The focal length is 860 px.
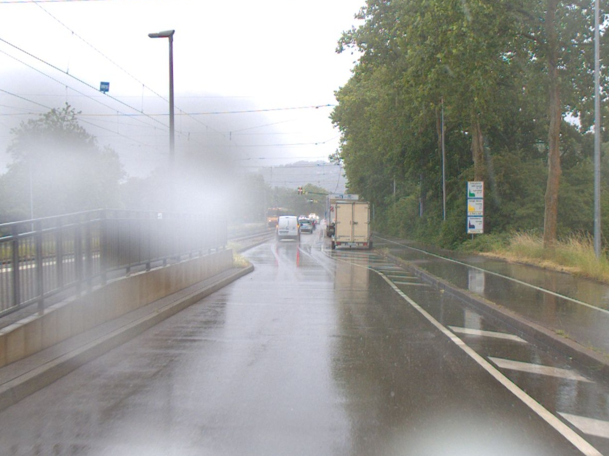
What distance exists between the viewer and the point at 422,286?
129 ft

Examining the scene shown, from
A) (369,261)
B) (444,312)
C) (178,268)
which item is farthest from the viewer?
(369,261)

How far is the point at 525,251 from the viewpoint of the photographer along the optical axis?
31127 mm

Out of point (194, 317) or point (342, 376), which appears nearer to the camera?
point (342, 376)

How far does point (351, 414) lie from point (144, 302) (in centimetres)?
763

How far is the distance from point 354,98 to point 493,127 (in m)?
31.7

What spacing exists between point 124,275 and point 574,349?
6599mm

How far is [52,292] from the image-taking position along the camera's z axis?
10020 millimetres

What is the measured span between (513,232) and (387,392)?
1227 inches

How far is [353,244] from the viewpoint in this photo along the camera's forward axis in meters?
48.1

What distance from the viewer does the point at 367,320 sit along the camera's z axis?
156ft

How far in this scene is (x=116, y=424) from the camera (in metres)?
6.49

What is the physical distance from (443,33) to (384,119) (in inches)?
1190

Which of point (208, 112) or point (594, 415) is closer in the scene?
point (594, 415)

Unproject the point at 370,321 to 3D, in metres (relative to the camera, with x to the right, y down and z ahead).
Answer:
(3.66, 4.95, 47.80)

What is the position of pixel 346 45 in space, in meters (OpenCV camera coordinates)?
(2.61, -10.70, 52.92)

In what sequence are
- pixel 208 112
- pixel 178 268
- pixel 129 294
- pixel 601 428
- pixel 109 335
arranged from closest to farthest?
1. pixel 601 428
2. pixel 109 335
3. pixel 129 294
4. pixel 178 268
5. pixel 208 112

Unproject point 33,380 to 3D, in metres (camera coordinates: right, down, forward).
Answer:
(-2.39, 1.29, 7.72)

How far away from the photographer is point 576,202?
38245 millimetres

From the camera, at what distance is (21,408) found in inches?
279

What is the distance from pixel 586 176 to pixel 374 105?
25709mm

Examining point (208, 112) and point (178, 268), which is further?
point (208, 112)

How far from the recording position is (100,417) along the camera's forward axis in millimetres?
6716
